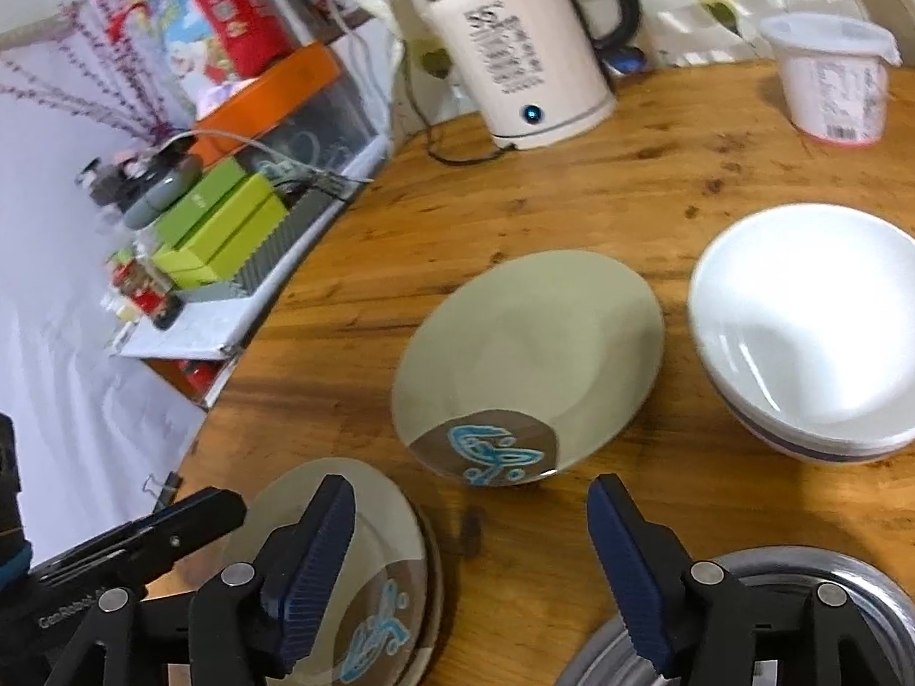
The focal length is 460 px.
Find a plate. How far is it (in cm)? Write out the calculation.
Position in the image: (540, 357)
Opposite edges: (404, 443), (653, 293)
Size in pixels = sqrt((653 - 404)^2 + (443 - 293)^2) = 291 px
Actual size: about 14.7 cm
Distance = focal length * actual size / size in pixels = 460 * 14.7 / 291 = 23.2 cm
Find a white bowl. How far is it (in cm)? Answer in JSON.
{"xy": [828, 327], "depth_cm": 15.2}
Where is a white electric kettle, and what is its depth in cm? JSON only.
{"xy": [503, 9], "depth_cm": 30.9}
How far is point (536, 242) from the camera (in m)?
0.316
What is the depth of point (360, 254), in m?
0.436
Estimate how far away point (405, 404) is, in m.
0.248
